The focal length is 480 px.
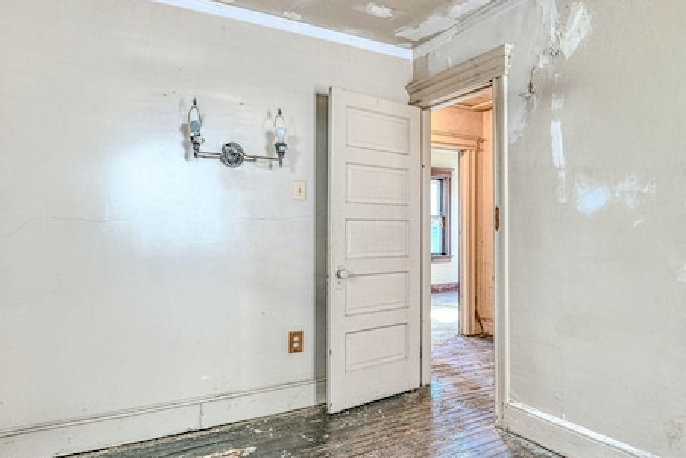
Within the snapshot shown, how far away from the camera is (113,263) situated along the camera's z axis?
2479 millimetres

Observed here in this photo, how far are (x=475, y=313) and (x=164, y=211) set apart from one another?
336cm

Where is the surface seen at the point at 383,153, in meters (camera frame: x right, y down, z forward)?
(0.26, -0.48, 3.05)

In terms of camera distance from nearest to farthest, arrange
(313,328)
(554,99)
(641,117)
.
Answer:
(641,117)
(554,99)
(313,328)

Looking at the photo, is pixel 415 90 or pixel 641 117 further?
pixel 415 90

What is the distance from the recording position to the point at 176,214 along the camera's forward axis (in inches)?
103

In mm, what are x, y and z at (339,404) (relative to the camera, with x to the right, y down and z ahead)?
(-13, 1017, 2844)

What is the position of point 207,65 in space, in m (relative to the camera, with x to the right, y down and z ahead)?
(-0.73, -0.89, 2.69)

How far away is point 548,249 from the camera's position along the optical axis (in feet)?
7.59

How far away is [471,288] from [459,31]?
110 inches

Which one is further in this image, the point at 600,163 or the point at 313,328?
the point at 313,328

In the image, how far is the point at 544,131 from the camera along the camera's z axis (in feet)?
7.63

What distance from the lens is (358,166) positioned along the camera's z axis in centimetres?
295

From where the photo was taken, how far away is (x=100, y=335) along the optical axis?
2459mm

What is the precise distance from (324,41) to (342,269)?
4.62ft

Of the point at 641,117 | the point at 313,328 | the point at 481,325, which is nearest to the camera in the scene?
the point at 641,117

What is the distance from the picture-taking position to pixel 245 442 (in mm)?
2502

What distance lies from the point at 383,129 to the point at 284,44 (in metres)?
0.77

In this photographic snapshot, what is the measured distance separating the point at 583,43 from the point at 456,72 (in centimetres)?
84

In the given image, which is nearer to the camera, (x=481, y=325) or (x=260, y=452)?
(x=260, y=452)

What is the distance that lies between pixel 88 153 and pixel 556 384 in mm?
2514

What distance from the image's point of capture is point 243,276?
2.78 m

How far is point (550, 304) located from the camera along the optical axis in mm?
2312
